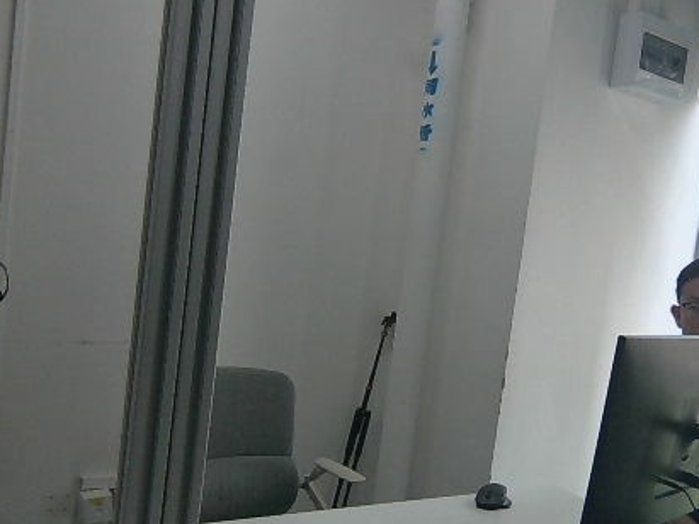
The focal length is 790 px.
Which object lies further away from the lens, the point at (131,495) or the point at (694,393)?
the point at (694,393)
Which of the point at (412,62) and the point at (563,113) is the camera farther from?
the point at (412,62)
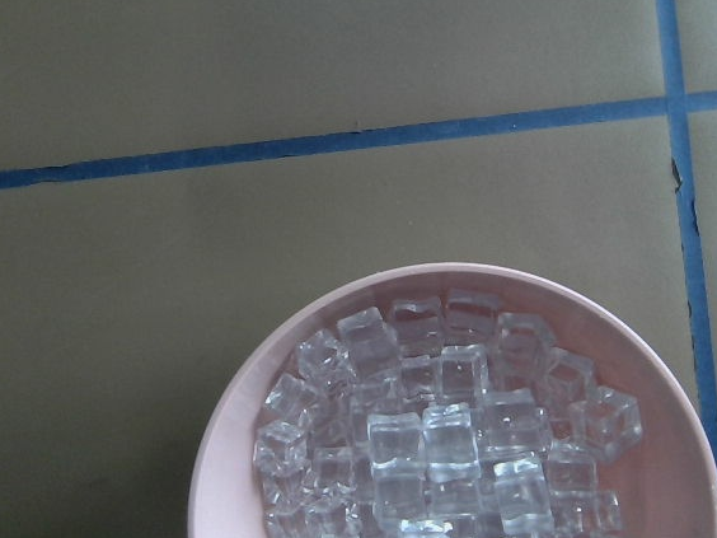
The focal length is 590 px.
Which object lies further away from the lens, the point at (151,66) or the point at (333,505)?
the point at (151,66)
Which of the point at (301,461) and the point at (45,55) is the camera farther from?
the point at (45,55)
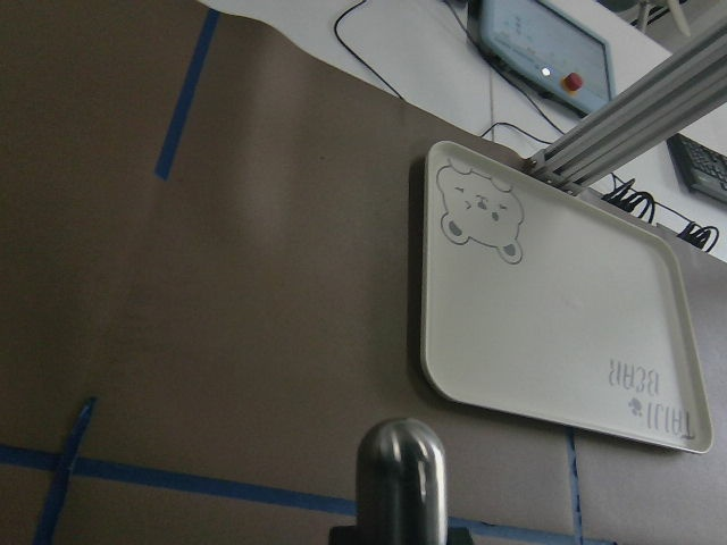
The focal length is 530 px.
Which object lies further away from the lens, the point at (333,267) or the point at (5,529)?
the point at (333,267)
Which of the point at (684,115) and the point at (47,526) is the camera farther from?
the point at (684,115)
